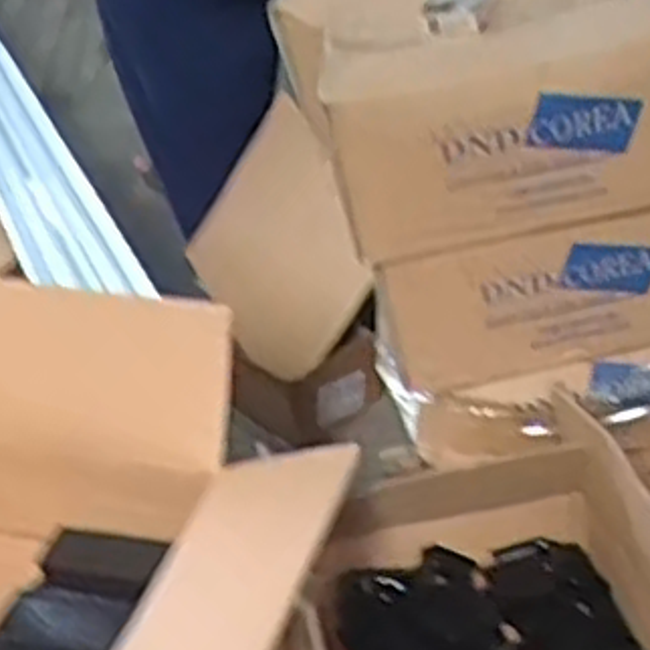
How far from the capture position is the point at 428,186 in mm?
912

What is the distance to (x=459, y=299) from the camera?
96.7cm

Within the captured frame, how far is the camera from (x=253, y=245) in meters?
1.456

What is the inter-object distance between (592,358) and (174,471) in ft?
1.204

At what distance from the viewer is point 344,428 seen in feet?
4.678

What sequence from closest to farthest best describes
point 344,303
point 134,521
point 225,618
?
point 225,618 < point 134,521 < point 344,303

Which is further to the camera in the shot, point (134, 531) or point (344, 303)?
point (344, 303)

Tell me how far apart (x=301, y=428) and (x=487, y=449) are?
1.198 ft

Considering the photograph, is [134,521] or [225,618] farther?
[134,521]

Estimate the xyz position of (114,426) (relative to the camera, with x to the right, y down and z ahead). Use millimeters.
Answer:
(-179, 88, 1019)

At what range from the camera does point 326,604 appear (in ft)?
3.532

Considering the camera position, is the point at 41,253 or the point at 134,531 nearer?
the point at 134,531

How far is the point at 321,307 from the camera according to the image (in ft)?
4.643

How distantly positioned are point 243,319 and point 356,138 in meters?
0.670

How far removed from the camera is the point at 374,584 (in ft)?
3.576

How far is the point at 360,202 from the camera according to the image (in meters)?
0.923

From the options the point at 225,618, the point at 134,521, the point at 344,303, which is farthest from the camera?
the point at 344,303

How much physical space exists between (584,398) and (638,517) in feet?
0.463

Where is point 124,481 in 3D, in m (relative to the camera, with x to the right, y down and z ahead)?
(-0.175, 0.137, 1.038)

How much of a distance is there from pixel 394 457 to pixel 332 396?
32.4cm

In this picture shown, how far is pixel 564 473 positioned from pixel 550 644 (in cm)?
15.5

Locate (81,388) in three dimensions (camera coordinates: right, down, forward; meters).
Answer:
(-0.206, 0.055, 1.018)

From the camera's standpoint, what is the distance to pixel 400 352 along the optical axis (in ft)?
3.350
